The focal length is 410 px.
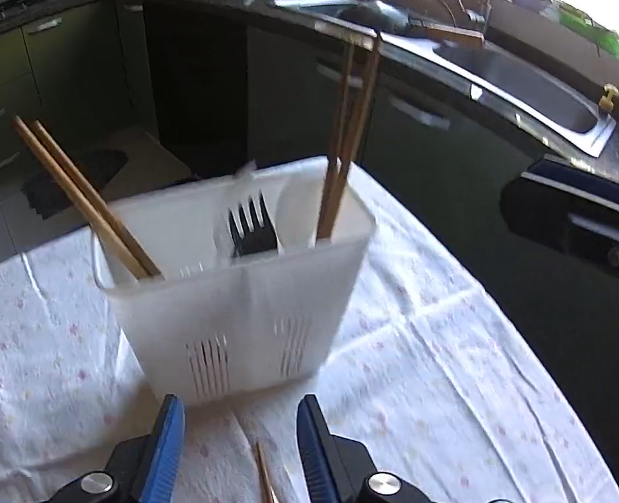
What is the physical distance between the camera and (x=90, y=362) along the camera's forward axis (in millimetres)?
299

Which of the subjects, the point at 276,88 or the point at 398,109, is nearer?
the point at 398,109

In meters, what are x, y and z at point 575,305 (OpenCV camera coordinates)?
(0.468, 0.073, 0.592)

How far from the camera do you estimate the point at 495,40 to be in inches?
37.48

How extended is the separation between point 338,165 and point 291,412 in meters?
0.19

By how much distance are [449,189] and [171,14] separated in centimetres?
100.7

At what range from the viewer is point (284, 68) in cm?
89.4

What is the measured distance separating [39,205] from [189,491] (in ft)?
5.46

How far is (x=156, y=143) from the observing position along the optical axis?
1.79 m

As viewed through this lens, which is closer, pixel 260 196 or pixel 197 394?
pixel 260 196

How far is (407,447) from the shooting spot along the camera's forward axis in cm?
28.8

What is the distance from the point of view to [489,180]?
644mm

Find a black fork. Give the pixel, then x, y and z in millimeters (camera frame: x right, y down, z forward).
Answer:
(253, 230), at (-32, -12, 229)

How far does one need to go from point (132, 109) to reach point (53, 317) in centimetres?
170.4

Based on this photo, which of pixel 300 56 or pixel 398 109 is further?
pixel 300 56

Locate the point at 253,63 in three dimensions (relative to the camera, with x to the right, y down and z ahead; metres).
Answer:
(-0.126, -0.488, 0.965)

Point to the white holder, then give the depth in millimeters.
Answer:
[243,299], 205 millimeters

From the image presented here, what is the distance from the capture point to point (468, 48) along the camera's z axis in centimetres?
81.7

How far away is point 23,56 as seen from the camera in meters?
1.18
